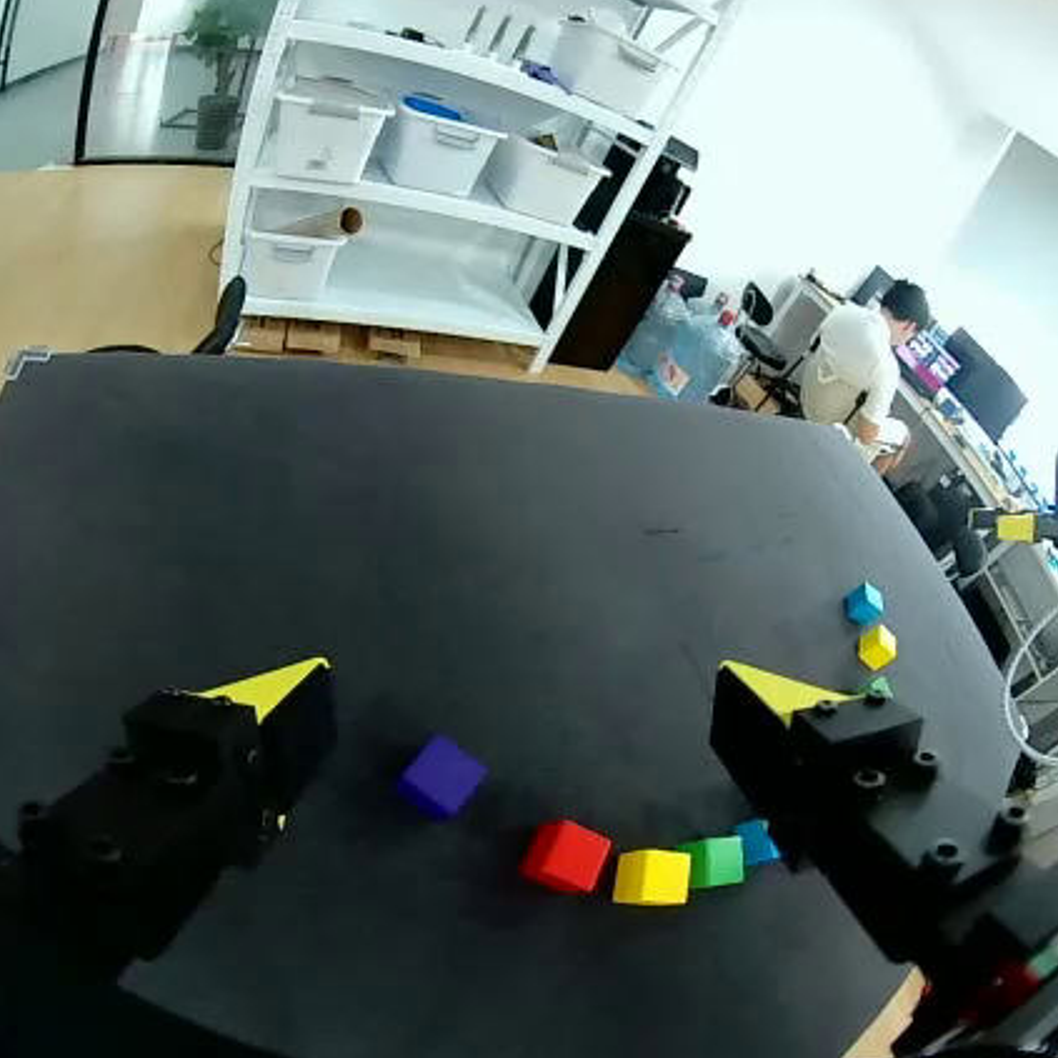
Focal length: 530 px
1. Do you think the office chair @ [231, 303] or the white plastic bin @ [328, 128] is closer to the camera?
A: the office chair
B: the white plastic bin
A
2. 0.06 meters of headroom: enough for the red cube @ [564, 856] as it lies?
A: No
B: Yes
B
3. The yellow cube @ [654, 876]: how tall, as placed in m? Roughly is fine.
0.03 meters
